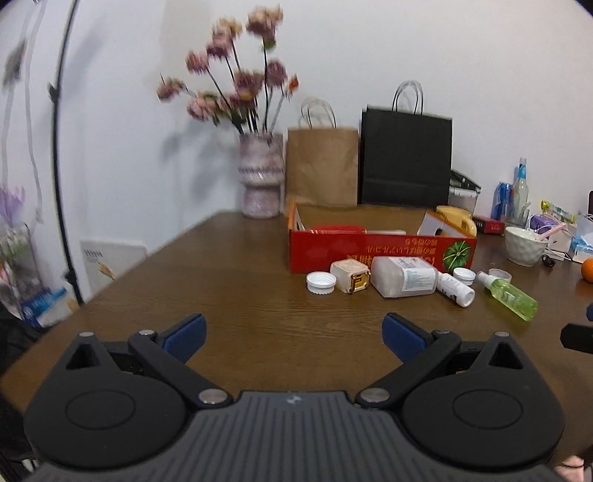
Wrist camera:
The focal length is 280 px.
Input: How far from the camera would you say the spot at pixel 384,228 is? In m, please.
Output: around 0.636 metres
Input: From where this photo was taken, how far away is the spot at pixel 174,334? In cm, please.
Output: around 10.4 centimetres
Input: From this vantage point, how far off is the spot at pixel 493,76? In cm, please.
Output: around 62.0 centimetres
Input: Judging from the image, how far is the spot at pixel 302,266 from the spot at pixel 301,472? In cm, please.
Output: around 39.8 centimetres
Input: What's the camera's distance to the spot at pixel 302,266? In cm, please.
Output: around 43.4 centimetres
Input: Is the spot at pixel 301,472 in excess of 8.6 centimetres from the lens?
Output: no
